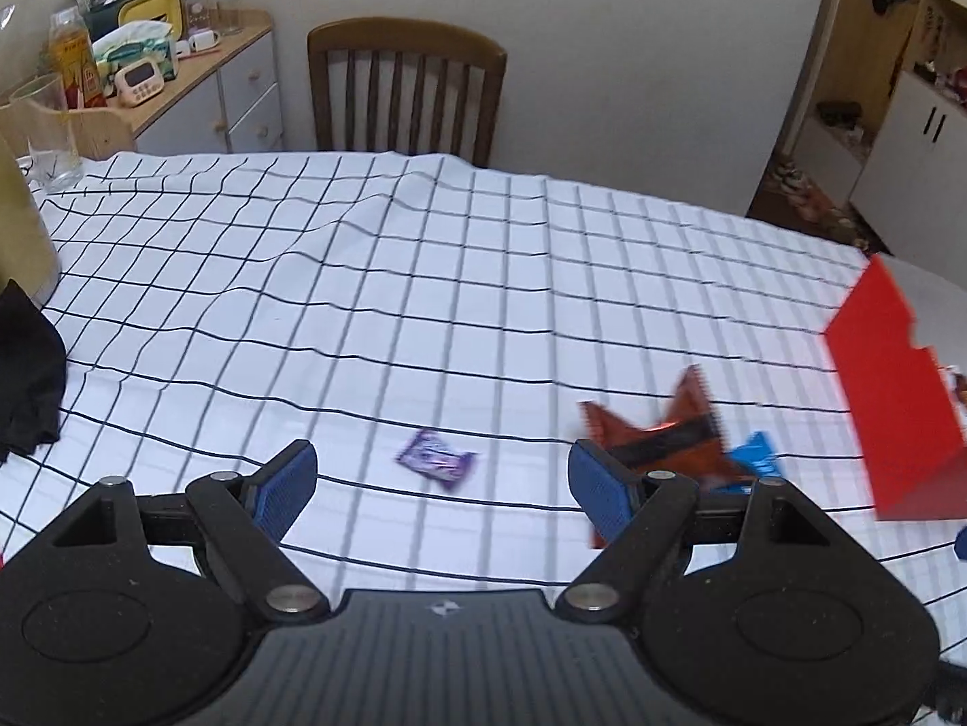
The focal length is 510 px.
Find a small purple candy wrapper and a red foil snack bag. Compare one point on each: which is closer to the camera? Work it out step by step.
Small purple candy wrapper: at (437, 459), depth ≈ 28.8 cm
Red foil snack bag: at (660, 430), depth ≈ 25.0 cm
Compare the depths: 25.0 < 28.8
Closer: red foil snack bag
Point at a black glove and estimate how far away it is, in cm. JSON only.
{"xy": [18, 384], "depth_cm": 28.0}
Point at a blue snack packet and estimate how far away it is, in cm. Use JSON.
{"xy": [754, 457], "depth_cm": 27.2}
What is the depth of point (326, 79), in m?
1.01
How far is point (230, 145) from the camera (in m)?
0.84
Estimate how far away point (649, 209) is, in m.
0.51
